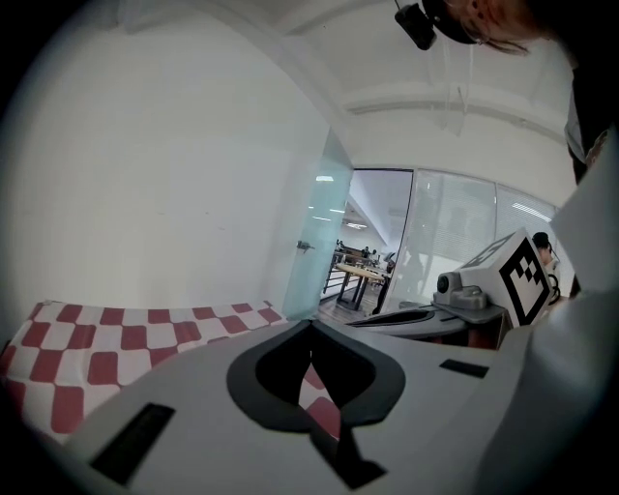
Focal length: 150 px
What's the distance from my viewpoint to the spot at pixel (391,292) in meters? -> approx. 1.62 meters
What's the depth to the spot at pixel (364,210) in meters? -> approx. 2.57 meters
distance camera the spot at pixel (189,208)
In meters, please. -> approx. 0.71 meters
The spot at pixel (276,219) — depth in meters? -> approx. 1.24 meters
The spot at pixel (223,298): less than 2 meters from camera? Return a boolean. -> true
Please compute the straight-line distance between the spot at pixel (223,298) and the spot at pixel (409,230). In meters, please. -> approx. 2.05 meters
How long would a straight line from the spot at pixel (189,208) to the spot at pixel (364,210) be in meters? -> approx. 2.58 meters
